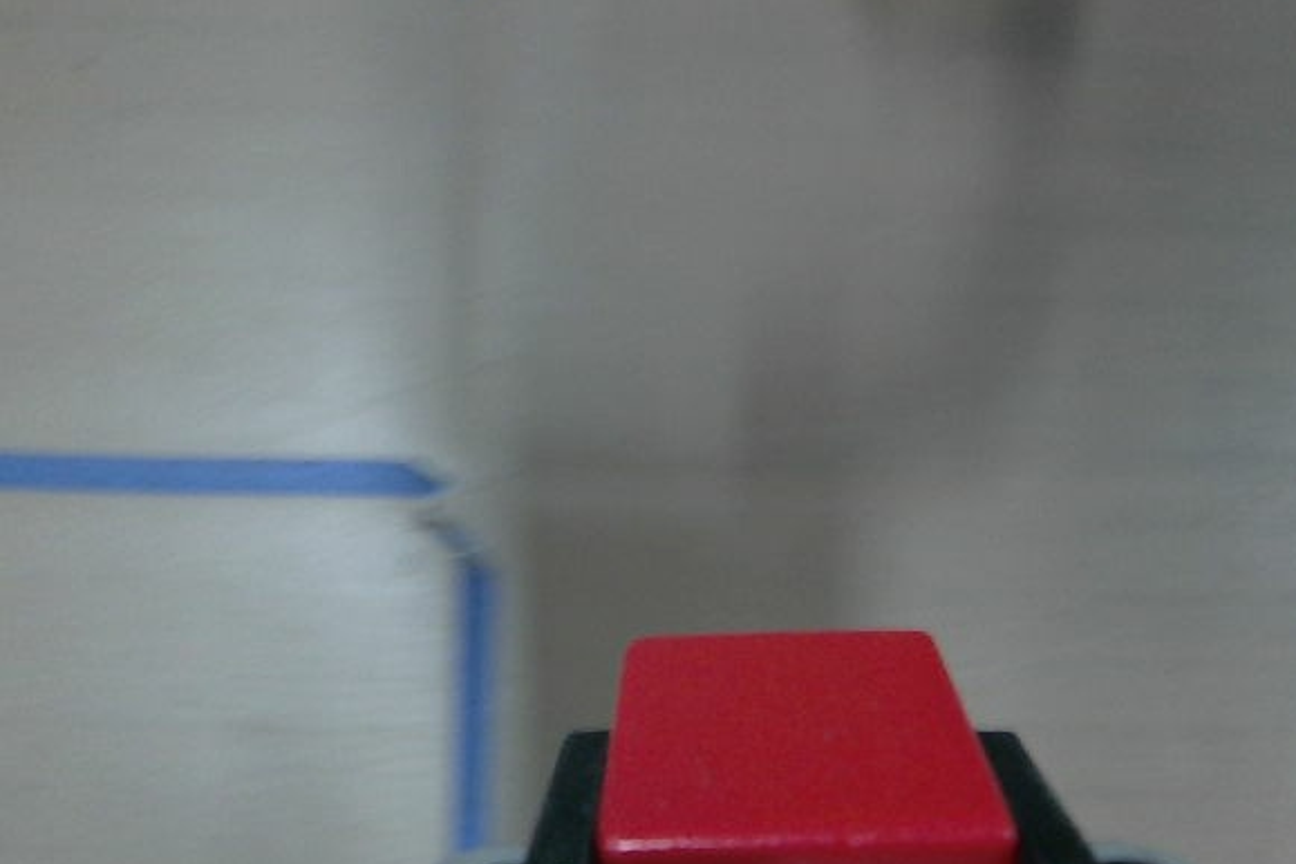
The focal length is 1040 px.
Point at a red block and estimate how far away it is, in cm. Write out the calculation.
Pixel: (802, 791)
Edges: (603, 790), (999, 790)
Span in the image = 999 - 603 = 396 px
Real span: about 4.9 cm
Distance = focal length * real span / span in the image = 1040 * 4.9 / 396 = 12.9 cm
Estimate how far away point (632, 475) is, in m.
0.28
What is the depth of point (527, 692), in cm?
29.5
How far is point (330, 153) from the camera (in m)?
0.27
